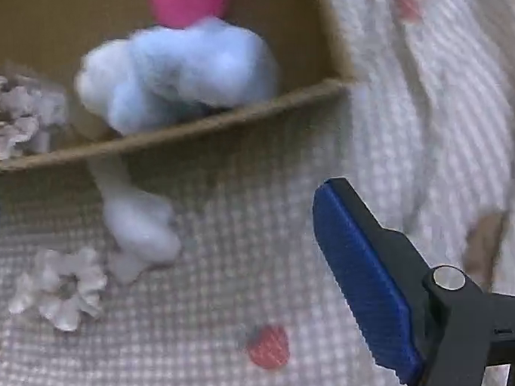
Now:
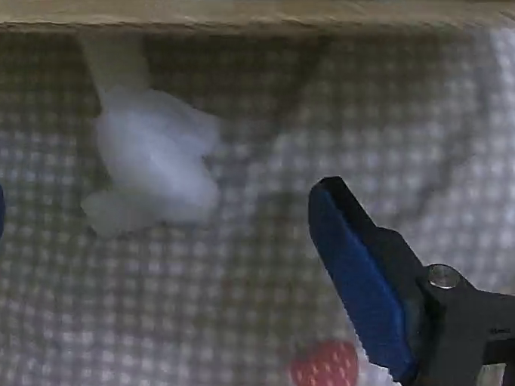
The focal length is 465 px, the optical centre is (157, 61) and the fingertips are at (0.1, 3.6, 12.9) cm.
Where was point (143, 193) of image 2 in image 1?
[139, 252]
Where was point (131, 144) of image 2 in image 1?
[126, 222]
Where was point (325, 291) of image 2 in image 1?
[255, 293]
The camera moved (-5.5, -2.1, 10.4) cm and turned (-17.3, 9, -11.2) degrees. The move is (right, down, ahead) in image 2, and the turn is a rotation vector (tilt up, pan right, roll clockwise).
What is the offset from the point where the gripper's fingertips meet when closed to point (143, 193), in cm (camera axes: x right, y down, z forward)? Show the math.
Match in image 1: (139, 252)
Lens distortion: too large to triangulate
Depth: about 12.0 cm
Right of the camera = (x - centre x) * depth / focal length = (143 - 157) * 12.0 / 465 = -0.4 cm
Down from the camera = (y - centre y) * depth / focal length = (193 - 61) * 12.0 / 465 = 3.4 cm
From the fingertips = (right, down, depth) - fingertips = (-0.4, 3.4, 12.0) - (0.1, 3.6, 12.9) = (-0.5, -0.2, -0.9) cm
Would closing now pinch that exact spot? yes
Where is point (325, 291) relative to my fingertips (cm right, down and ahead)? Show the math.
Match in image 1: (255, 293)
Lens distortion: too large to triangulate
Depth: about 12.3 cm
Right of the camera: about 5.1 cm
Down from the camera: about 7.0 cm
From the fingertips = (right, down, depth) - fingertips = (5.1, 7.0, 12.3) - (0.1, 3.6, 12.9) = (5.0, 3.4, -0.6) cm
Would closing now pinch that exact spot? no
